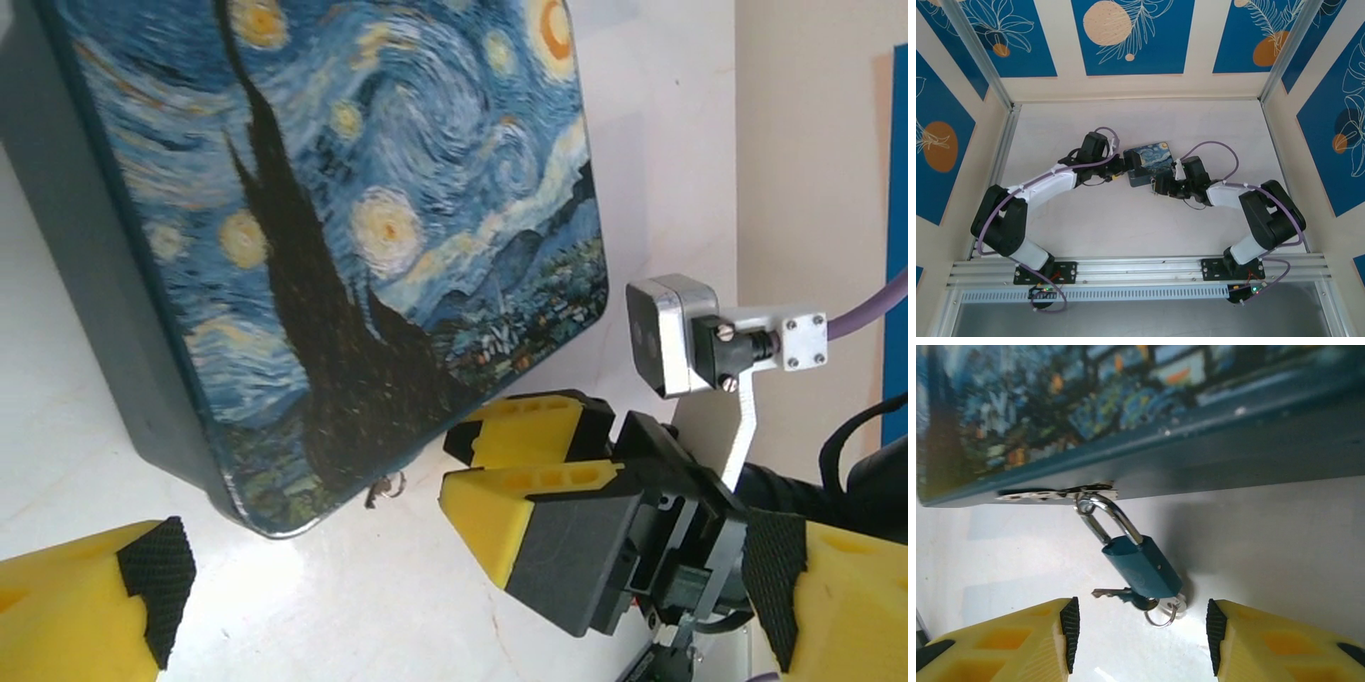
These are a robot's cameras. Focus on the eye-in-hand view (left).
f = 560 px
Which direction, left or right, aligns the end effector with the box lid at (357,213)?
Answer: left
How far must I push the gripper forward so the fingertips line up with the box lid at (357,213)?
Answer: 0.065 m
